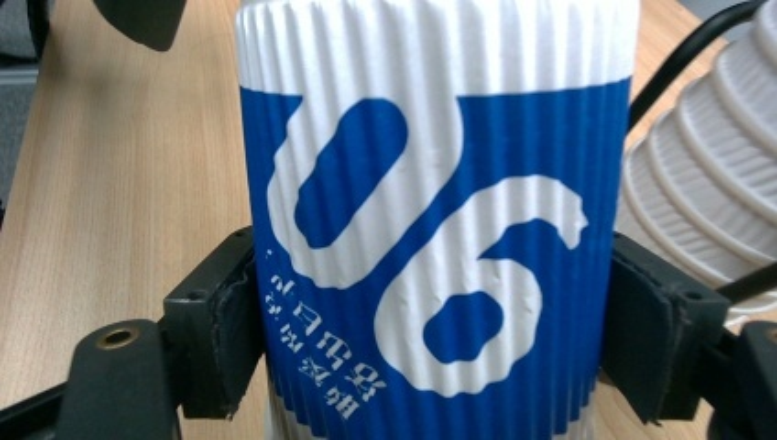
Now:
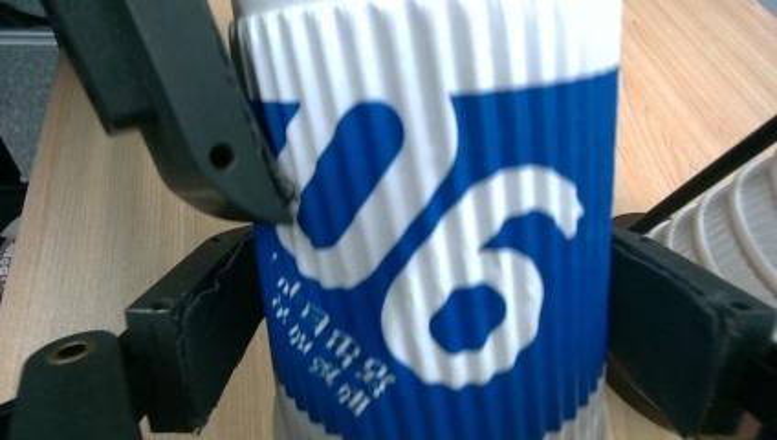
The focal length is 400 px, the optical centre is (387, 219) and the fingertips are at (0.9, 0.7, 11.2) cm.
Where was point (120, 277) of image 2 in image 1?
[95, 274]
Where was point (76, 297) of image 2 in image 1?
[54, 293]
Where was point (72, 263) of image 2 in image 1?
[50, 263]
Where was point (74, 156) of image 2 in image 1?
[51, 171]
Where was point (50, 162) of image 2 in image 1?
[28, 177]
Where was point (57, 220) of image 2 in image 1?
[36, 227]
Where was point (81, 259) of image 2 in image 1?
[59, 260]
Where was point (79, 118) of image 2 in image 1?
[56, 134]
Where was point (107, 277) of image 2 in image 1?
[82, 274]
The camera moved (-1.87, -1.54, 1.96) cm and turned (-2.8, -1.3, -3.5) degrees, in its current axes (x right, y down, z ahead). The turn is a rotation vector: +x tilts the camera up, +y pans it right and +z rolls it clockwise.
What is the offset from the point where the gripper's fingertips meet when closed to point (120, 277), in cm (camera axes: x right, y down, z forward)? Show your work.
Same point in image 1: (95, 274)
Lens distortion: small
Corrected for the turn = (95, 274) rotated by (2.8, 1.3, 3.5) degrees = (108, 236)
Parallax in y = 236 - 277 = -41 px
Pixels from centre = 236 - 219 = 17 px
Depth = (focal length * move down - pixels from centre * move ahead) / parallax = (400 * (-1.54) - 17 * 1.96) / (-41) = (-616 - 33.32) / (-41) = -649.32 / (-41) = 15.8 cm
Right of the camera ~ -10.7 cm
Down from the camera ~ 2.3 cm
From the fingertips = (right, down, depth) - fingertips = (-10.7, 2.3, 15.8) - (0.9, 0.7, 11.2) = (-11.6, 1.6, 4.6) cm
Would closing now pinch that exact spot? no
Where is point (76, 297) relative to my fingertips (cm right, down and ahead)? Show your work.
Same point in image 1: (54, 293)
Lens distortion: small
Corrected for the turn = (54, 293) rotated by (2.8, 1.3, 3.5) degrees = (68, 252)
Parallax in y = 252 - 297 = -45 px
Pixels from centre = 252 - 219 = 33 px
Depth = (focal length * move down - pixels from centre * move ahead) / parallax = (400 * (-1.54) - 33 * 1.96) / (-45) = (-616 - 64.68) / (-45) = -680.68 / (-45) = 15.1 cm
Right of the camera ~ -11.9 cm
Down from the camera ~ 3.0 cm
From the fingertips = (right, down, depth) - fingertips = (-11.9, 3.0, 15.1) - (0.9, 0.7, 11.2) = (-12.8, 2.3, 3.9) cm
Would closing now pinch that exact spot? no
